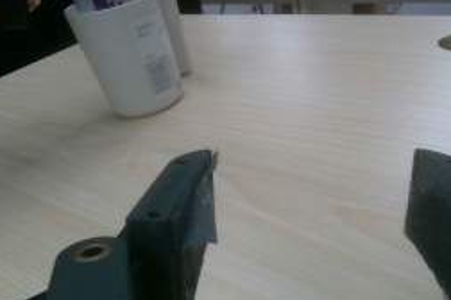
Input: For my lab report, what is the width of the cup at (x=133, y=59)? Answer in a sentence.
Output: Side to side, the width of the cup at (x=133, y=59) is about 6.9 cm.
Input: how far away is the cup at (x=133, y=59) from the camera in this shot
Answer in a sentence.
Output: The distance between the camera and the cup at (x=133, y=59) comes out to 32.1 cm.
